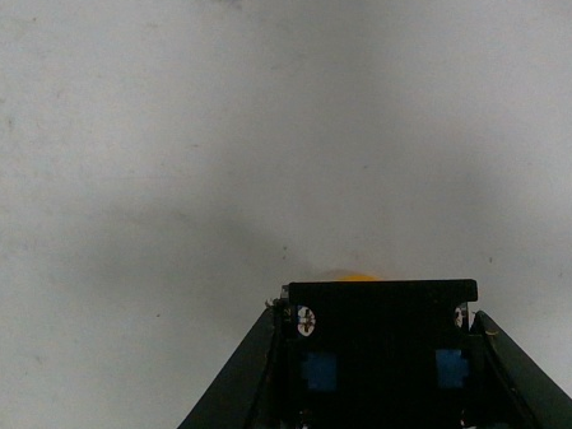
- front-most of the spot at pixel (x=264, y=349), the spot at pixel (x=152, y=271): The spot at pixel (x=264, y=349)
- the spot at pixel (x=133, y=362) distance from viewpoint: 16.4 cm
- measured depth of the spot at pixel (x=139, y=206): 17.2 cm
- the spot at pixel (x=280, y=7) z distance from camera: 18.1 cm
